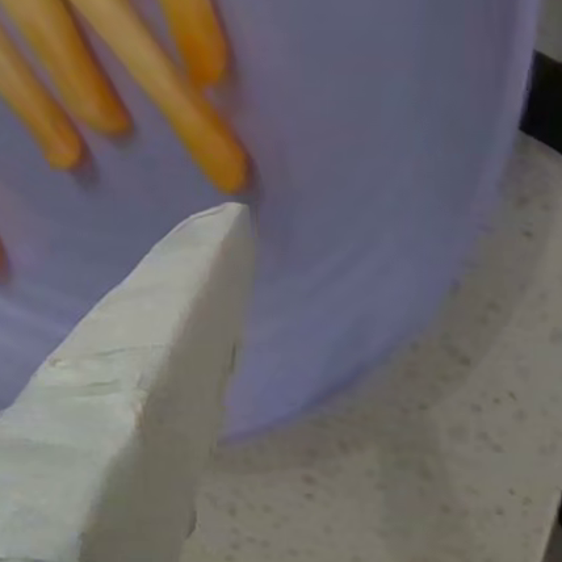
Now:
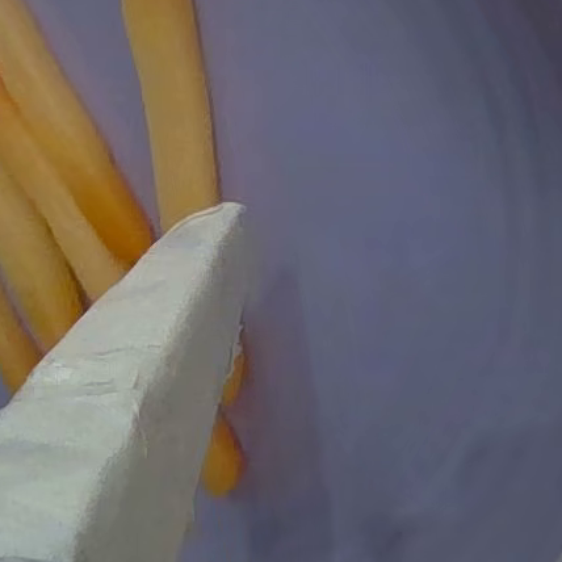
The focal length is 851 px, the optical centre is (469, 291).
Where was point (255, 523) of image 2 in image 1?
[273, 229]
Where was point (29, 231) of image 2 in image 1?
out of view
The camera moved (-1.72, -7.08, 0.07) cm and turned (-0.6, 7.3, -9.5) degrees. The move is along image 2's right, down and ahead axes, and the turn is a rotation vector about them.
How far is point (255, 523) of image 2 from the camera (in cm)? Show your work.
In image 1: (273, 229)
Lens distortion: small
With the camera's turn undone = (273, 229) rotated by (0.6, -7.3, 9.5) degrees = (169, 176)
Shift in y = 176 - 523 = -347 px
Pixels from centre = 176 - 291 = -115 px
Depth = (focal length × move down - pixels from centre × move ahead) / shift = (851 × (-7.08) - (-115) × 0.07) / (-347) = (-6025.08 - (-8.05)) / (-347) = -6017.03 / (-347) = 17.3 cm
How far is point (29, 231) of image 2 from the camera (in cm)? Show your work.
In image 1: out of view, so can't triangulate
Depth by eye ≈ 15.3 cm
